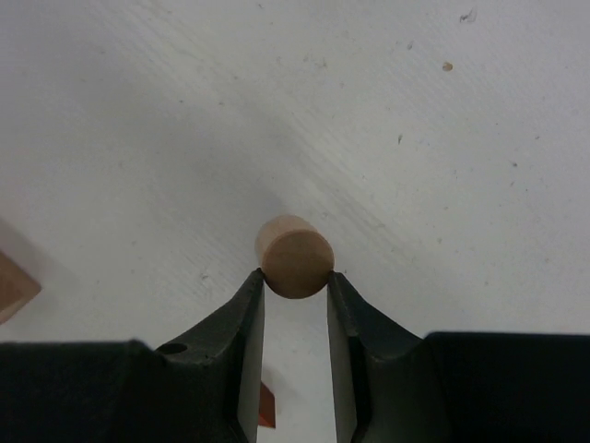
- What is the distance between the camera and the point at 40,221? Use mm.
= 193
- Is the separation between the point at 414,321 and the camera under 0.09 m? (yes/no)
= No.
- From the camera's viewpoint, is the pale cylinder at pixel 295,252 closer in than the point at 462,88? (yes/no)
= Yes.
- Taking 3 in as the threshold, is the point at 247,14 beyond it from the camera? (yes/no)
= Yes.
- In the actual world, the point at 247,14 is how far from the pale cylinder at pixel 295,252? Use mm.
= 126
